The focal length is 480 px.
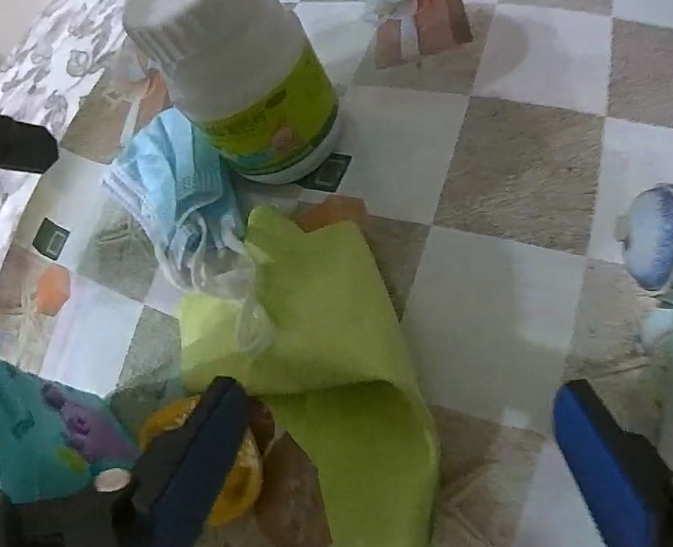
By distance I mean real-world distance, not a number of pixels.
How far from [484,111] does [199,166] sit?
12.9 cm

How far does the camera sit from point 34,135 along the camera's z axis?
0.147 meters

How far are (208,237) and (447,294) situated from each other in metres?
0.106

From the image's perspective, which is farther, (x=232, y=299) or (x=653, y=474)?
(x=232, y=299)

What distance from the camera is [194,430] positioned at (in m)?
0.092

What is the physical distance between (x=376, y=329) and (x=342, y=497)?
0.210 feet

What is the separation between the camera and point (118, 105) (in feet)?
0.914

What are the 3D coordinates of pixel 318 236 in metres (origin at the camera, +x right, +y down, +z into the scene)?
(-0.007, -0.015, 0.194)

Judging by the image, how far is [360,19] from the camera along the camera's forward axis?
0.243m

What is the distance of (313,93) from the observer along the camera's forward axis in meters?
0.180

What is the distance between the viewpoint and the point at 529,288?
164mm

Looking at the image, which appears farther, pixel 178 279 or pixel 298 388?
pixel 178 279

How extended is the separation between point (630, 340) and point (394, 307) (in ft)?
0.289

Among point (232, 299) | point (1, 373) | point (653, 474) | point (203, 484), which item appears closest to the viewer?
point (653, 474)

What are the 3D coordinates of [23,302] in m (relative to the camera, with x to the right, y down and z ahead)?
(-0.193, 0.020, 0.250)

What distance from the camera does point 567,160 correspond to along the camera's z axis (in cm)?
17.4

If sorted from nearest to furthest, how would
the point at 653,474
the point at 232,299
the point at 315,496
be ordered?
the point at 653,474 → the point at 315,496 → the point at 232,299

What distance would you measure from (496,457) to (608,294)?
7.0cm

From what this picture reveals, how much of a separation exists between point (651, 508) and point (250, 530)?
5.95 inches

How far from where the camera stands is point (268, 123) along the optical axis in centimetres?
17.4

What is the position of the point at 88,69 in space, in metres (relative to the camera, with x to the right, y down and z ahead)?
(-0.212, -0.164, 0.336)

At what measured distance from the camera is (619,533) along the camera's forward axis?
0.066 m

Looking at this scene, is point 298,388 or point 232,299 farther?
point 232,299
